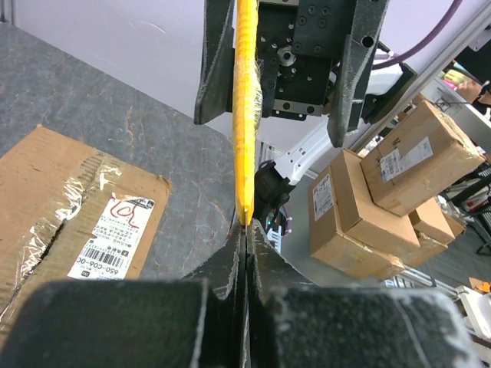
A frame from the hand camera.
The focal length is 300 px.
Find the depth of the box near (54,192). 33.5cm
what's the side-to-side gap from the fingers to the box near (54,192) 21.9cm to the left
